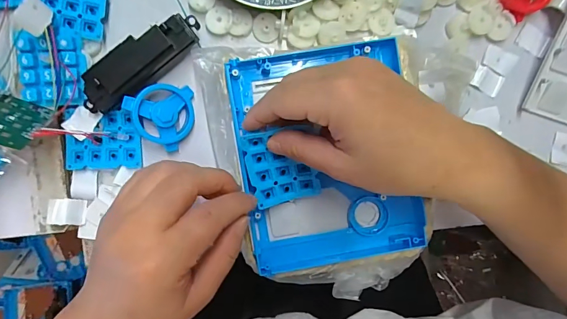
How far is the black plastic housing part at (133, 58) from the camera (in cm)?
27.8
